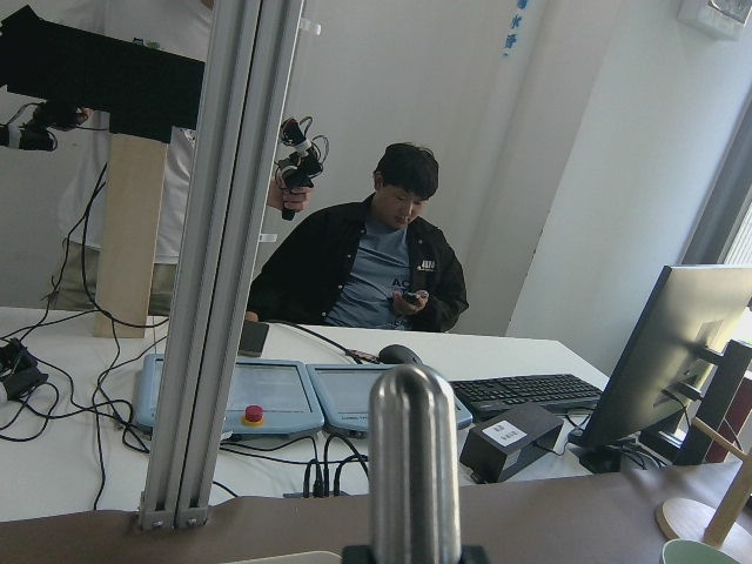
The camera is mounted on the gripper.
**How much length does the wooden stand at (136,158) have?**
approximately 354 mm

